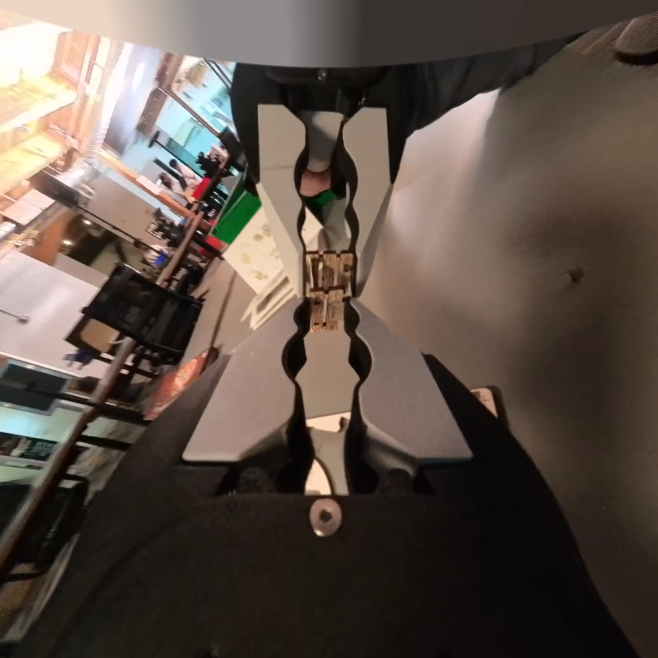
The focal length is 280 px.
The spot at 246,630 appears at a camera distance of 38 millimeters.
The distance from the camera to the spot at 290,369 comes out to 97 millimeters.
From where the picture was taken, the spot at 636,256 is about 129 millimeters away.
